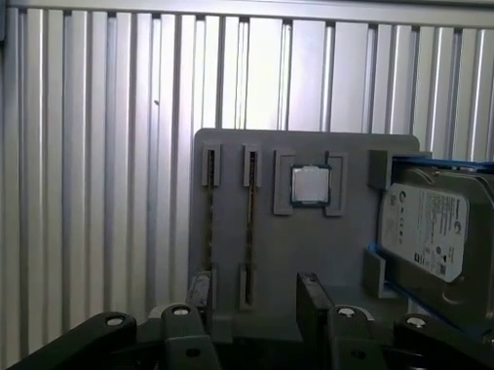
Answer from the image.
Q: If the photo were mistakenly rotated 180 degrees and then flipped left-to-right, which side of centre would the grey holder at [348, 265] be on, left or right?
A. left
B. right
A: B
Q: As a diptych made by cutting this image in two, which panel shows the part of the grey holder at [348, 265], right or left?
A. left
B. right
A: B
